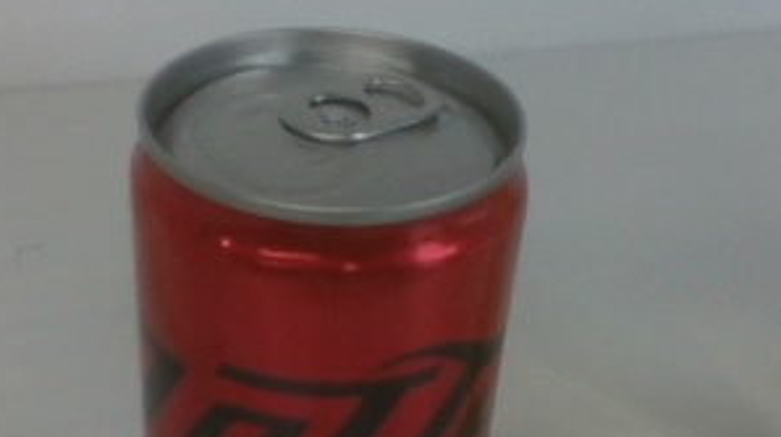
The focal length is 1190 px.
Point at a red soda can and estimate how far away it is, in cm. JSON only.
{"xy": [328, 171], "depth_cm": 16.2}
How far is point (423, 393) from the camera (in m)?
0.171
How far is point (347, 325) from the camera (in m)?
0.160
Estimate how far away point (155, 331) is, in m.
0.175
